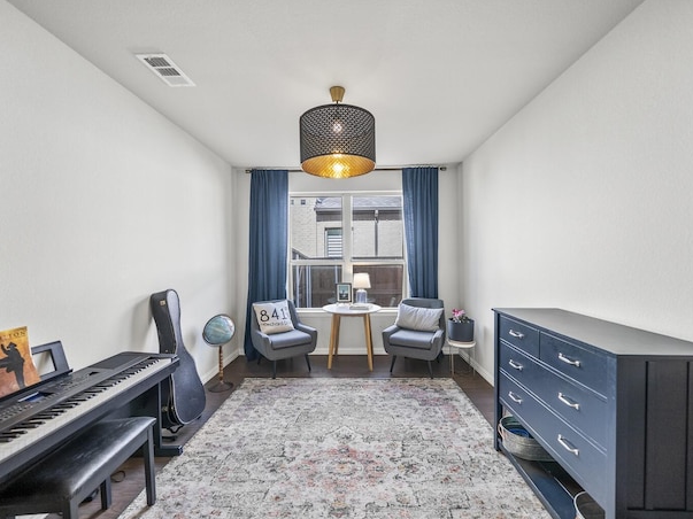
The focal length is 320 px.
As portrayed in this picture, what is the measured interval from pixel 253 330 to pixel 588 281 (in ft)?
10.9

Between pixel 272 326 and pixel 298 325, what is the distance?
32 centimetres

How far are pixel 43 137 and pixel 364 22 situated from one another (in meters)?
1.80

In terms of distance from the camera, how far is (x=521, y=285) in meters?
2.74

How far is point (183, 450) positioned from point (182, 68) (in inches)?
101

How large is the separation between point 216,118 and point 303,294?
2.58m

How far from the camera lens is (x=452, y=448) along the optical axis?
2237 millimetres

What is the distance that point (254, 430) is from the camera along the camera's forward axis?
99.1 inches

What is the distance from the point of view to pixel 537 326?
1.75 meters

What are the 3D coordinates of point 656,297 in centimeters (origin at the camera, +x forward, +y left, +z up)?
(150, -145, -18)

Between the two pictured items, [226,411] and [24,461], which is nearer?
[24,461]

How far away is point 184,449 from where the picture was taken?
7.48 feet

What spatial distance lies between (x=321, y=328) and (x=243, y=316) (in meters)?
1.10

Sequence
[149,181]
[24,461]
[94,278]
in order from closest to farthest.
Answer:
[24,461] → [94,278] → [149,181]

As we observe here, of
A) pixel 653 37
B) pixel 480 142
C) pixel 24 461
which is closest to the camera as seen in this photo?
pixel 24 461

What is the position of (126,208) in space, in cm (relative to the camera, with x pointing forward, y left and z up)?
(237, 159, 37)

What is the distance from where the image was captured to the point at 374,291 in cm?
467

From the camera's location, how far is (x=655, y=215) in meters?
1.51

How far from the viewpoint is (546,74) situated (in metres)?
2.15

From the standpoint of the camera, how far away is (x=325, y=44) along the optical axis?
1845mm

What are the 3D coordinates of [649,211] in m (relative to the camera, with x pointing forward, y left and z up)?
(1.53, -1.44, 0.23)

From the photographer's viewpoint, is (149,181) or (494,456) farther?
(149,181)
